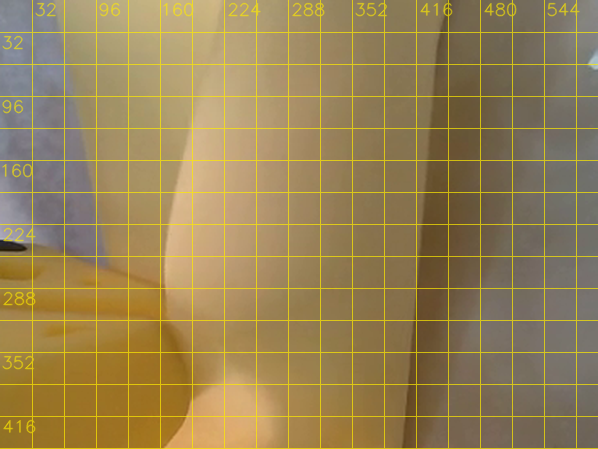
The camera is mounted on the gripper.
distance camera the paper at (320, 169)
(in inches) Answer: around 3.1 inches
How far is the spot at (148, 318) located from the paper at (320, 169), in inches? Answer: around 1.4 inches
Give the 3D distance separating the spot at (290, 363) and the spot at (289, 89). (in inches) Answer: around 1.4 inches
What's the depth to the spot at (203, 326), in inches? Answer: around 3.7 inches
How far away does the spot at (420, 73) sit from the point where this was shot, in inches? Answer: around 2.7 inches
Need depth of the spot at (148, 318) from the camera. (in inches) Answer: around 3.7 inches
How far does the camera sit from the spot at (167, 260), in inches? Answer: around 3.8 inches
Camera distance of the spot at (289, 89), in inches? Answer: around 3.0 inches
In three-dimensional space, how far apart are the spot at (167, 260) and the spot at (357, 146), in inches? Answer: around 1.5 inches
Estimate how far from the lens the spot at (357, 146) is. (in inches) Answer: around 2.9 inches
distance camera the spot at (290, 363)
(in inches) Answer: around 3.4 inches
